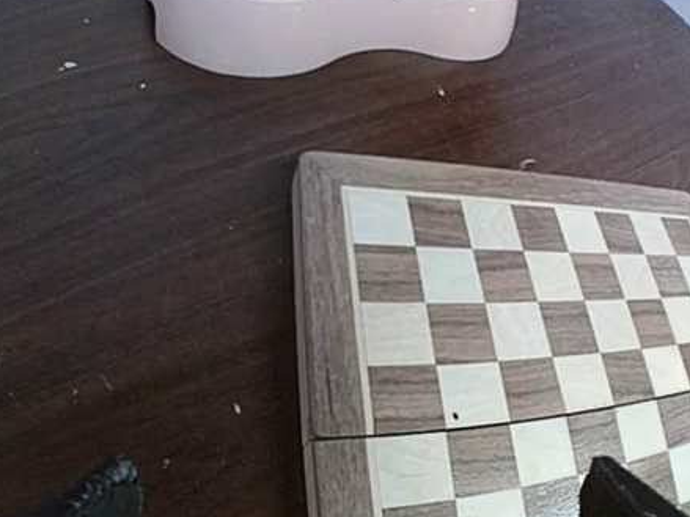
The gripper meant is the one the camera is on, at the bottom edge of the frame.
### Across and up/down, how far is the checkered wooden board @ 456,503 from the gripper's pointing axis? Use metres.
right by 0.038, down by 0.092

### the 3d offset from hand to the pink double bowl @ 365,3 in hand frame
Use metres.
right by 0.001, up by 0.081, forward by 0.305

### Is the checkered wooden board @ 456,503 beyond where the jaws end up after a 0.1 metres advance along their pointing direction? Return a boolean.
False

